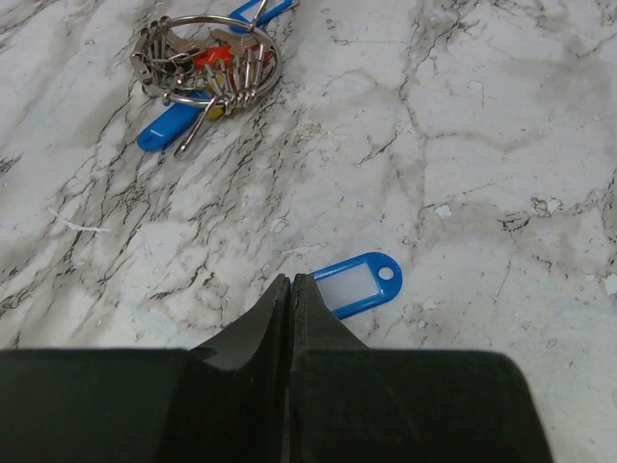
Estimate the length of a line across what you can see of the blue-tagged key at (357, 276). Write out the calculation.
True size ≈ 2.2 cm
Edges: (351, 259), (369, 308)
Apparent size = sqrt((369 - 351)^2 + (308 - 259)^2) = 52 px
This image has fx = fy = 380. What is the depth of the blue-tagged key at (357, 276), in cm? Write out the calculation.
Depth = focal length * true size / apparent size = 380 * 2.2 / 52 = 16.1 cm
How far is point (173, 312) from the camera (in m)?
0.16
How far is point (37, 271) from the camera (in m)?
0.17
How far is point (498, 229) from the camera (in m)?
0.16
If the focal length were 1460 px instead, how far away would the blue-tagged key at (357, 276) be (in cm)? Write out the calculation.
Depth = focal length * true size / apparent size = 1460 * 2.2 / 52 = 61.8 cm
